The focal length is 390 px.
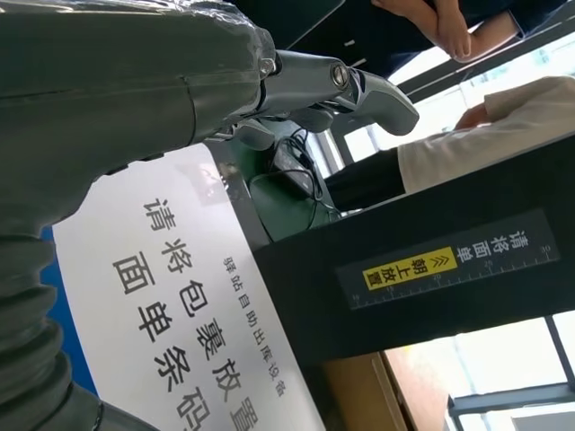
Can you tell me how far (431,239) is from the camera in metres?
0.35

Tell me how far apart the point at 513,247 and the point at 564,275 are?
0.05 m

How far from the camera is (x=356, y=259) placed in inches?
15.34

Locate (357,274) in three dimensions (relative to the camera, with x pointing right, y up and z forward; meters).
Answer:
(0.072, -0.060, 0.391)

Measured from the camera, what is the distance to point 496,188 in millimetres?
320

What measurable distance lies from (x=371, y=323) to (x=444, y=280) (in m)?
0.09

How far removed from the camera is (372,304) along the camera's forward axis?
389 millimetres

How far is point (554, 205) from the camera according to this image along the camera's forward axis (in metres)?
0.30

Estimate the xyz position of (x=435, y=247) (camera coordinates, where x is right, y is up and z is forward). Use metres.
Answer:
(0.139, -0.030, 0.352)

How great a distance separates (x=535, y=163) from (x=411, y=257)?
13.4 centimetres

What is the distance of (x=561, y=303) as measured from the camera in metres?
0.31

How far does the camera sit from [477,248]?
13.17 inches

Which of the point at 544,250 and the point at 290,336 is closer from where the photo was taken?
the point at 544,250

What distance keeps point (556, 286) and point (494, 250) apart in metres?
0.06

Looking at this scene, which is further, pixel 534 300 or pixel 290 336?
pixel 290 336

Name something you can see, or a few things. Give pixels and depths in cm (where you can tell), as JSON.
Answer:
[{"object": "black post", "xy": [494, 259], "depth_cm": 32.9}, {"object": "plate", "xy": [181, 305]}]

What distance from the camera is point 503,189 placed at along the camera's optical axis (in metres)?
0.32
